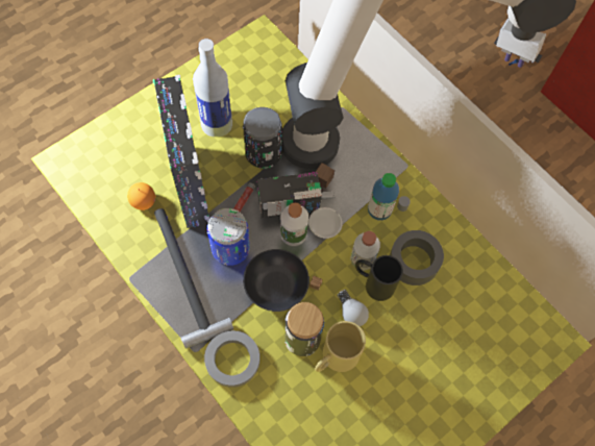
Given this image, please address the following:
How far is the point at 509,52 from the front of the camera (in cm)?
153.4

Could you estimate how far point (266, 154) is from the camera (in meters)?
1.63

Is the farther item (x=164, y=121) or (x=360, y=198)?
(x=360, y=198)

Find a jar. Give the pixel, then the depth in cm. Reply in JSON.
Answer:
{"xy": [303, 329], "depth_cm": 137.6}

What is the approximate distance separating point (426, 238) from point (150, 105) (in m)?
0.75

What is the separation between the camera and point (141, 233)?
1615mm

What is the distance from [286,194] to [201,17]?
148.9cm

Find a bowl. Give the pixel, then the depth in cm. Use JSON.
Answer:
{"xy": [325, 222], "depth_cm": 163.3}

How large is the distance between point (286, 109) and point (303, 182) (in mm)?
261

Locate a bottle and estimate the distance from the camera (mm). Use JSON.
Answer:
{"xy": [294, 224], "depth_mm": 1522}

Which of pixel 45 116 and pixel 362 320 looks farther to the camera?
pixel 45 116

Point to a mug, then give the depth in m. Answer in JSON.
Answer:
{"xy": [344, 346], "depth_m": 1.516}

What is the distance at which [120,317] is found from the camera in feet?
7.54

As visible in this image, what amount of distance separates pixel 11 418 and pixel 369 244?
52.94 inches

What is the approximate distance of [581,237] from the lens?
1569 millimetres

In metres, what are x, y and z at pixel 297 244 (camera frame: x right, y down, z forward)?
(0.000, 0.049, 1.606)

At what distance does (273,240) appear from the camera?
1.61 metres

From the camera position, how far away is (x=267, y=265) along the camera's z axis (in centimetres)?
157.7

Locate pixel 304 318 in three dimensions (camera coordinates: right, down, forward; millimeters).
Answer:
(14, 187, 1385)

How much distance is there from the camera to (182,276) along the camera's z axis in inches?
60.87
